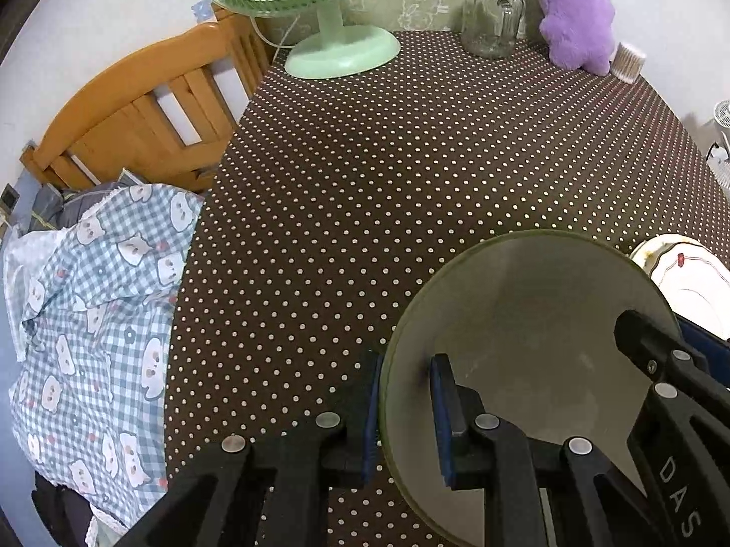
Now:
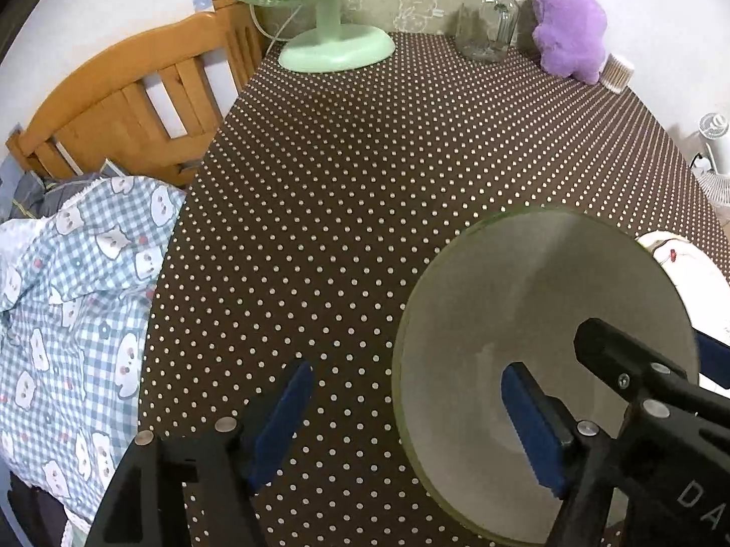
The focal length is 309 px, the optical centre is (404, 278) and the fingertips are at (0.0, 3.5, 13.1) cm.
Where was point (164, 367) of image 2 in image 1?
[187, 375]
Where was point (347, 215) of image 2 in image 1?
[354, 227]
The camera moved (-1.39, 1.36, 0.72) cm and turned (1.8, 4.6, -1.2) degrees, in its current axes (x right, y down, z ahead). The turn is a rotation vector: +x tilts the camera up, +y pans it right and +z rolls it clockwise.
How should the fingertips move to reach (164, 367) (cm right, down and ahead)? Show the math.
Match in image 1: (187, 375)
Lens distortion: too large to triangulate
Depth by eye ≈ 16.1 cm
Right of the camera ≈ -16.8 cm
Down from the camera ≈ 6.2 cm
Offset = (right, down, depth) - fingertips = (-16.8, 6.2, 16.1) - (0.0, 3.5, 13.1) = (-16.8, 2.7, 3.0) cm
Between the fingers? no
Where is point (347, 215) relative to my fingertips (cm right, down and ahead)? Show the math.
Match in image 1: (354, 227)
Lens distortion: small
With the camera's turn undone = (354, 227) rotated by (-1.8, -4.6, 1.2) degrees = (329, 235)
Shift in y = 235 - 215 = 20 px
Pixels from centre = 235 - 278 = -43 px
Depth = (focal length * move down - pixels from centre * move ahead) / shift = (309 * 1.36 - (-43) * 0.72) / 20 = (420.24 - (-30.96)) / 20 = 451.2 / 20 = 22.6 cm
Right of the camera ≈ -4.3 cm
Down from the camera ≈ -4.8 cm
Offset = (right, down, depth) - fingertips = (-4.3, -4.8, 22.6) - (0.0, 3.5, 13.1) = (-4.3, -8.3, 9.5) cm
Between the fingers? no
